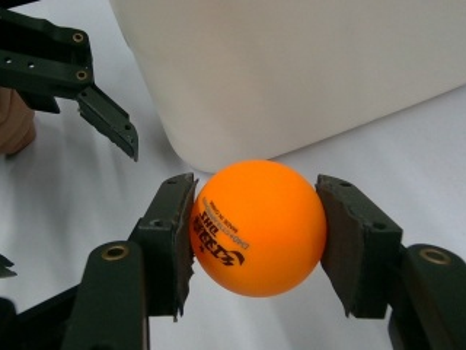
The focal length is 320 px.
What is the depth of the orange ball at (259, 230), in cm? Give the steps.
Real size ≈ 3.2 cm
Opposite edges: (210, 180), (305, 276)
Size in the image = √((305 - 210)² + (276 - 180)²) = 135 px
Depth = focal length · real size / size in the image = 320 · 3.2 / 135 = 7.6 cm
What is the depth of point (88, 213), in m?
0.206
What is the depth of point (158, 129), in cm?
23.7
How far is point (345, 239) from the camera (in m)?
0.070
